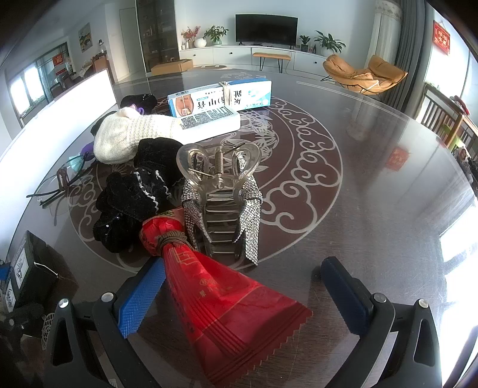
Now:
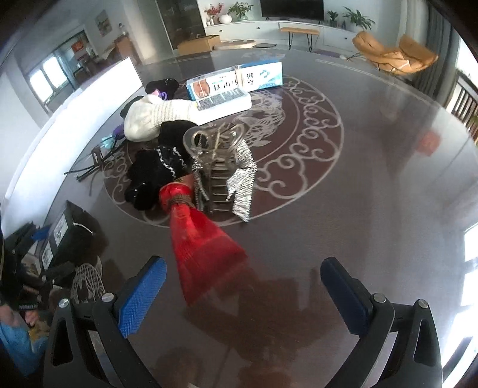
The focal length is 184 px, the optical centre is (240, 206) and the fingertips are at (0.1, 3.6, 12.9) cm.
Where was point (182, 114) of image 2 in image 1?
[164, 131]
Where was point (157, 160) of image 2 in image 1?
[136, 186]
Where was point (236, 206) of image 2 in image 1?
[247, 246]
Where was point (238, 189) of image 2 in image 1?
[248, 226]
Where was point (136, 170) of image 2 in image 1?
[109, 198]
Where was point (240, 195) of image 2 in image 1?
[249, 232]
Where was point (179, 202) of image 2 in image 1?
[175, 242]
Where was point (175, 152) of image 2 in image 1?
[158, 177]
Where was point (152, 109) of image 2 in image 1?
[129, 125]
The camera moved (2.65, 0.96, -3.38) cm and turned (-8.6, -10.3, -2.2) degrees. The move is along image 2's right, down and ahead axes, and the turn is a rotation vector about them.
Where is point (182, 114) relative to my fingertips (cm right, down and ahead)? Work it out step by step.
Match in image 1: (164, 131)
Lens distortion: large, but it mostly cancels out here
Without the rotation = (164, 131) rotated by (8.6, 10.3, 2.2) degrees = (200, 99)
Shift in x = 200 - 182 = 18 px
Pixels from centre = 200 - 240 = -40 px
Depth = (focal length · move right - pixels from centre · move ahead) / shift = (184 · 2.65 - (-40) · (-3.38)) / 18 = (487.6 - 135.2) / 18 = 352.4 / 18 = 19.6 cm
Right of the camera ≈ -7.1 cm
Down from the camera ≈ -11.2 cm
From the fingertips = (right, down, depth) - fingertips = (-7.1, -11.2, 19.6) - (0.1, 3.6, 12.9) = (-7.2, -14.8, 6.7) cm
Would closing now pinch that exact spot? no
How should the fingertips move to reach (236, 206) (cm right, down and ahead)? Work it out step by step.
Match in image 1: (247, 246)
Lens distortion: small
Without the rotation = (247, 246) rotated by (8.6, 10.3, 2.2) degrees = (279, 219)
Shift in x = 279 - 236 = 43 px
Pixels from centre = 279 - 240 = 39 px
Depth = (focal length · move right - pixels from centre · move ahead) / shift = (184 · 2.65 - 39 · (-3.38)) / 43 = (487.6 - (-131.82)) / 43 = 619.42 / 43 = 14.4 cm
Right of the camera = (x - centre x) · depth / focal length = (236 - 240) · 14.4 / 184 = -0.3 cm
Down from the camera = (y - centre y) · depth / focal length = (206 - 206) · 14.4 / 184 = 0.0 cm
From the fingertips = (right, down, depth) - fingertips = (-0.3, 0.0, 14.4) - (0.1, 3.6, 12.9) = (-0.4, -3.6, 1.5) cm
Would closing now pinch that exact spot? no
